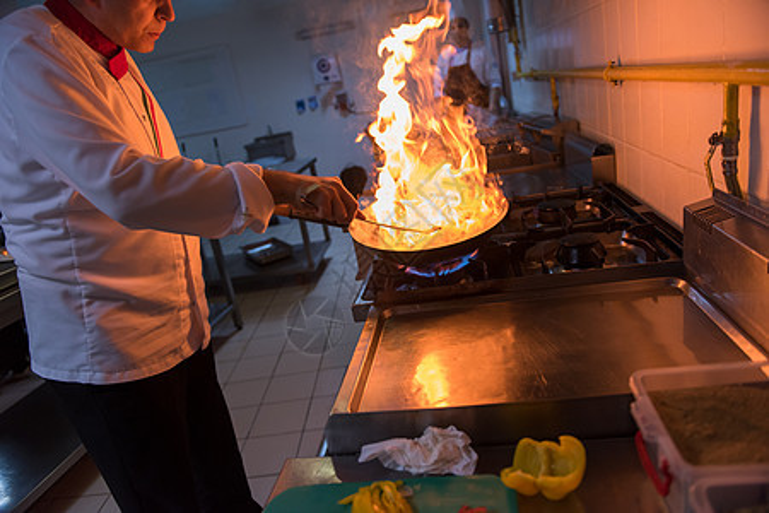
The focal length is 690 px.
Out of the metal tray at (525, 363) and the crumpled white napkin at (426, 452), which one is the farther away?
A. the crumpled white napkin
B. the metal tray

B

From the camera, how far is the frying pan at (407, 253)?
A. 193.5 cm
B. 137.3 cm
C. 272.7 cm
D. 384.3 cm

B

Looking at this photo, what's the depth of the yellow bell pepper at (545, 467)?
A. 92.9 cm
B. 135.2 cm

A

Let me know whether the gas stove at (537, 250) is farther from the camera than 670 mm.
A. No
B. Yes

B

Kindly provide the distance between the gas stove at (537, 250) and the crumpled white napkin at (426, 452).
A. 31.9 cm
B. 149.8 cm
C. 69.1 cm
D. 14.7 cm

C

